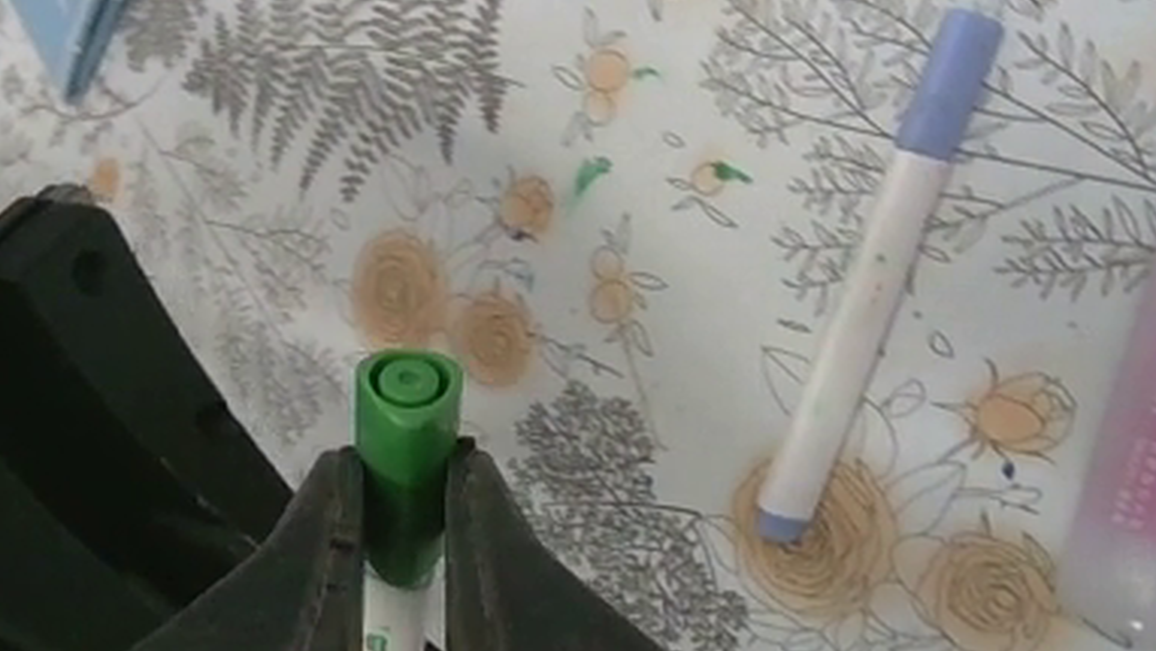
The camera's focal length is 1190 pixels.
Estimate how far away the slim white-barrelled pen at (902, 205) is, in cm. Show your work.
Actual size ≈ 12.3 cm
Edges: (772, 540), (977, 13)
Size in the image = √((977 − 772)² + (540 − 13)²) = 565 px
Distance from the camera = focal length × actual size / size in the image = 1190 × 12.3 / 565 = 25.9 cm
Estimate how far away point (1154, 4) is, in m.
0.227
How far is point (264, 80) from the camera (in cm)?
41.3
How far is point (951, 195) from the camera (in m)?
0.253
